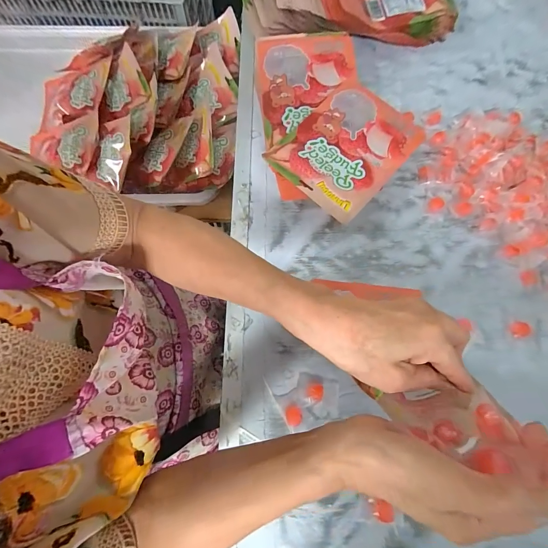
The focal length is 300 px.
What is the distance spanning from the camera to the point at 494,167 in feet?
1.456

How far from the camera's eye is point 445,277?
16.66 inches

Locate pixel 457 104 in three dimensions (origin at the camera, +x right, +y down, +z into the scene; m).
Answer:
(0.320, -0.294, 0.516)

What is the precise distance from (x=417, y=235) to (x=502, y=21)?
54.0 cm

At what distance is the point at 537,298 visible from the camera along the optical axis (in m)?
0.412

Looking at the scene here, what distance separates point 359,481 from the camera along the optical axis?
194 mm

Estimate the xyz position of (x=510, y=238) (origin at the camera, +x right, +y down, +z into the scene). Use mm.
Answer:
(340, -51, 427)

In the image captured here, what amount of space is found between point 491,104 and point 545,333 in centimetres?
39.3

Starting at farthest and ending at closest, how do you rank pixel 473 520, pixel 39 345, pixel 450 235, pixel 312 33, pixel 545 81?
pixel 545 81 > pixel 312 33 > pixel 450 235 > pixel 39 345 > pixel 473 520

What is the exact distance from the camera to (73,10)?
0.956 m

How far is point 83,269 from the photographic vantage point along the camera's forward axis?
0.796 feet

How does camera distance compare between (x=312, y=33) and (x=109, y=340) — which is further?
(x=312, y=33)

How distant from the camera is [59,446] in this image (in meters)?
0.190

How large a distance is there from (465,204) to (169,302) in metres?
0.453

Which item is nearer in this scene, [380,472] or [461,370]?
[380,472]

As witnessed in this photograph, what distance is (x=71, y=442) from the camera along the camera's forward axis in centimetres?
19.5

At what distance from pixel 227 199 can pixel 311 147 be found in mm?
185

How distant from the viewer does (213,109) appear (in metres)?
0.619

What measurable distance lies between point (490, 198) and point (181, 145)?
1.752ft

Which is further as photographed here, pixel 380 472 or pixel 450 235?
pixel 450 235

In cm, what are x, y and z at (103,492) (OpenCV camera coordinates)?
(-13.8, 17.6, 23.9)

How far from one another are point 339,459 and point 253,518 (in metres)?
0.086

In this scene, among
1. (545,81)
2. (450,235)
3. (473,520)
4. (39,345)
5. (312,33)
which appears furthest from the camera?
(545,81)
